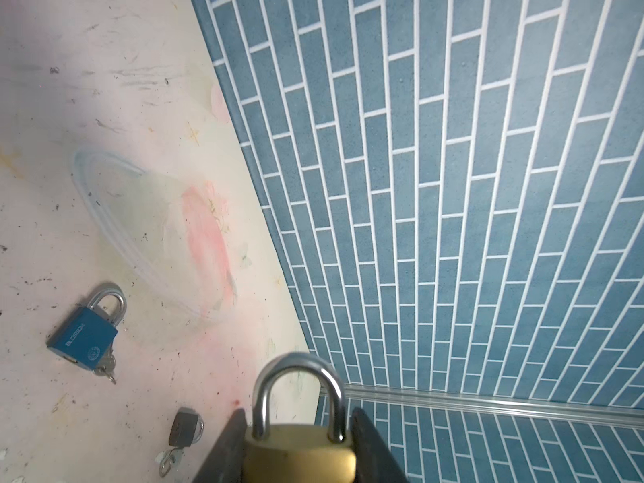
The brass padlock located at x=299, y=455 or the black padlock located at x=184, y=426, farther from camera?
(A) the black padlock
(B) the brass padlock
A
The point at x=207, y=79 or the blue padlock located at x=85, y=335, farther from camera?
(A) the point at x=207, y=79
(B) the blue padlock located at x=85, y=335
A
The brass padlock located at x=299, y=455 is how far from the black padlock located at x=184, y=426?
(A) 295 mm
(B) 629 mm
A
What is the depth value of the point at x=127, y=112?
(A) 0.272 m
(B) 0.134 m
A
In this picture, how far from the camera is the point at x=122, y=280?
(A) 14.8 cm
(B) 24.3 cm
B
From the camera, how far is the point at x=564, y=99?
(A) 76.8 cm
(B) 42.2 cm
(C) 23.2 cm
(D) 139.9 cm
B
